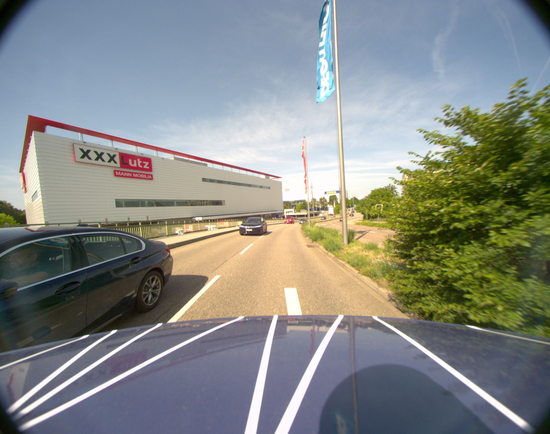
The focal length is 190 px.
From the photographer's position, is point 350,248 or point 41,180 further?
point 41,180

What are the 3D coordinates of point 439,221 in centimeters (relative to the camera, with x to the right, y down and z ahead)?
(179, 3, 213)

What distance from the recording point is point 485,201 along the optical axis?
1973mm

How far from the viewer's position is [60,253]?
2.15 m

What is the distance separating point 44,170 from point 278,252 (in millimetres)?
63426

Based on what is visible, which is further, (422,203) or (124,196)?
(124,196)

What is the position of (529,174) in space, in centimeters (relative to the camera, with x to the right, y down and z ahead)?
(238, -42, 181)

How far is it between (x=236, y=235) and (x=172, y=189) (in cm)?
6308

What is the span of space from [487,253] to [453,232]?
0.65 metres

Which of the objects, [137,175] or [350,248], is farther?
[137,175]

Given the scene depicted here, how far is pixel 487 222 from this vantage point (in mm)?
1968

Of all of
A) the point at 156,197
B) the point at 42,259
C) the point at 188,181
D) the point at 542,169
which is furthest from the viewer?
the point at 188,181

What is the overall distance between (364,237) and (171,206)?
70.8m

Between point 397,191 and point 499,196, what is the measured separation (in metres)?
1.18

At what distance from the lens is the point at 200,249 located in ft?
32.6

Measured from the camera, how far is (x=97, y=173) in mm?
51251

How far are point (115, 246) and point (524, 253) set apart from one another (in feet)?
15.2

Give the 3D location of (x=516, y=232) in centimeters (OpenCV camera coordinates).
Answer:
(220, 12, 177)

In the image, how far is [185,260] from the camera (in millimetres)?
7420

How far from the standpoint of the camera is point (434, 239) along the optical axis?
2.44m

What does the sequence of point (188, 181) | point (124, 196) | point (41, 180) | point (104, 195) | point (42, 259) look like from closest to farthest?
point (42, 259) → point (41, 180) → point (104, 195) → point (124, 196) → point (188, 181)

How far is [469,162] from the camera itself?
78.9 inches

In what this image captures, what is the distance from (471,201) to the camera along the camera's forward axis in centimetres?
201
